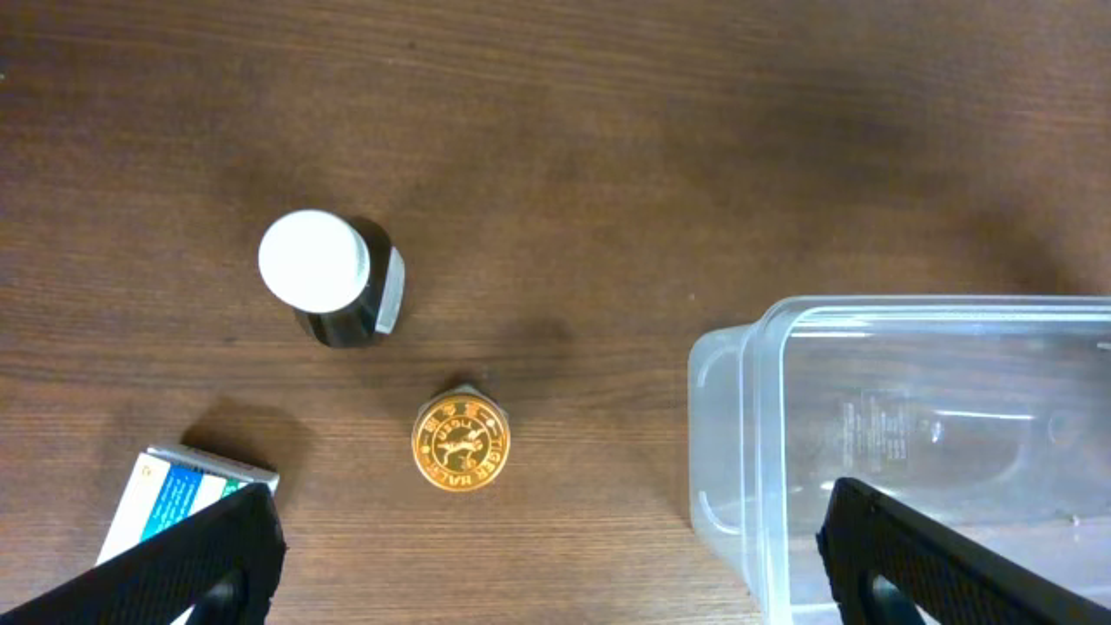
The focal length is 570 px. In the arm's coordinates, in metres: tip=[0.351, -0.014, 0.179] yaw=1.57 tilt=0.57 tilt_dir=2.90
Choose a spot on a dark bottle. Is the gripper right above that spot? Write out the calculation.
Dark bottle: at (330, 259)
Where the gripper would land: (503, 428)
Offset right in the picture ≈ -0.056 m
Offset up in the picture ≈ 0.057 m
Picture right, in the arm's axes = (cos(yaw), sin(yaw)) = (cos(1.57), sin(1.57)) = (0.001, 1.000)
Picture up, in the arm's axes = (-sin(yaw), cos(yaw)) = (-1.000, 0.001)
Move = offset right · picture right + offset up · picture up = -0.056 · (0.001, 1.000) + 0.057 · (-1.000, 0.001) = (-0.057, -0.056) m
Goal = tip + move = (0.351, -0.014) + (-0.057, -0.056) = (0.294, -0.070) m
Length of the move = √((-0.057)² + (-0.056)²) = 0.080 m
Lined up (within 0.02 m)? 0.080 ≥ 0.02, so no
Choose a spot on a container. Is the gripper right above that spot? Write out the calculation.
Container: at (931, 396)
Where the gripper would land: (503, 428)
Offset right in the picture ≈ 0.250 m
Offset up in the picture ≈ 0.010 m
Picture right, in the arm's axes = (cos(yaw), sin(yaw)) = (cos(1.57), sin(1.57)) = (0.001, 1.000)
Picture up, in the arm's axes = (-sin(yaw), cos(yaw)) = (-1.000, 0.001)
Move = offset right · picture right + offset up · picture up = 0.250 · (0.001, 1.000) + 0.010 · (-1.000, 0.001) = (-0.010, 0.250) m
Goal = tip + move = (0.351, -0.014) + (-0.010, 0.250) = (0.341, 0.236) m
Length of the move = √((-0.010)² + 0.250²) = 0.250 m
Lined up (within 0.02 m)? 0.250 ≥ 0.02, so no
